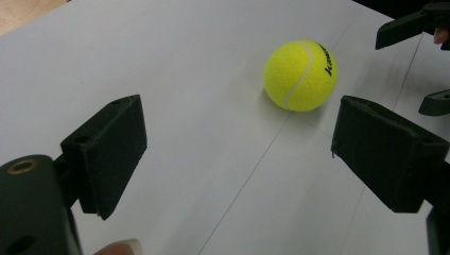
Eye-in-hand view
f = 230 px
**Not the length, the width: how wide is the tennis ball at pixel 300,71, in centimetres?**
6.2 cm

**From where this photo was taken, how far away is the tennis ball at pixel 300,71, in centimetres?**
19.3 cm

